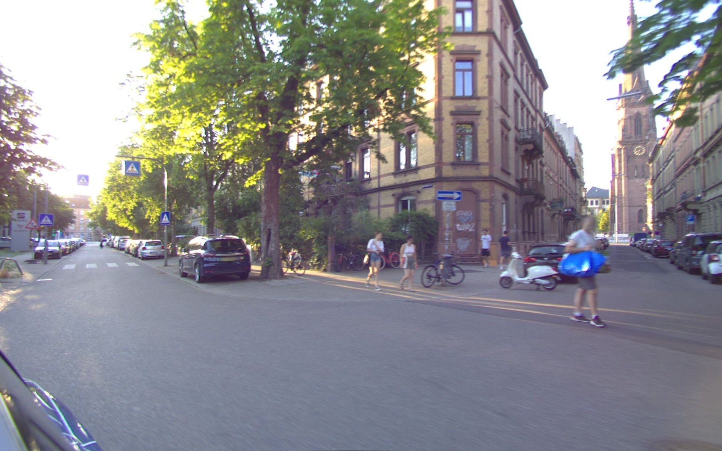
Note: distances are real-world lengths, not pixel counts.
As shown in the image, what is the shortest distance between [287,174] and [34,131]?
11278 mm

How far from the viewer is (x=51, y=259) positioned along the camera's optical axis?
29.7 m

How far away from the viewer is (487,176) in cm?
2022

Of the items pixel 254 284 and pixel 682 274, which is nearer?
pixel 254 284

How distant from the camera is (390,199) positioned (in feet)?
76.7

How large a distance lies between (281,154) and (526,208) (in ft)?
73.3

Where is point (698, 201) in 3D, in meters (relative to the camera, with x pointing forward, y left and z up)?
(32.19, -29.48, 1.89)

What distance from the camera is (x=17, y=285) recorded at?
13619 mm

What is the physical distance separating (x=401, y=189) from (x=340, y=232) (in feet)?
24.0

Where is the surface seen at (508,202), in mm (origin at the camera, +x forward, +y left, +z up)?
(23127, -9458, 1307)

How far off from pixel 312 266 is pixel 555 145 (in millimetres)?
37564

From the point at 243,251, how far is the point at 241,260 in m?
0.37

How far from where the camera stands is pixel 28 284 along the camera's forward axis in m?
13.9

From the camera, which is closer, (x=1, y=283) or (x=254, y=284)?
(x=254, y=284)

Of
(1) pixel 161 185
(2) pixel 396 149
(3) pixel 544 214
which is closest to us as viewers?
(2) pixel 396 149

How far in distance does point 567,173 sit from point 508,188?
38866 millimetres

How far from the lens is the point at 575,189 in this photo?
67.2 meters

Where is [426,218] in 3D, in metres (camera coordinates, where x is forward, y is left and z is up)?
(19.76, -3.77, 0.31)

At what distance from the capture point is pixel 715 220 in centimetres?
2918

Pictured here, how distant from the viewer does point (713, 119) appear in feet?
96.1

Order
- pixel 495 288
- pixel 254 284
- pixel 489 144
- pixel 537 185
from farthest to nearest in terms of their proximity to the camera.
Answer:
pixel 537 185 → pixel 489 144 → pixel 254 284 → pixel 495 288

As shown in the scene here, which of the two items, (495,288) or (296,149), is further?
(296,149)

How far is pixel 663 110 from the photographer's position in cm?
670
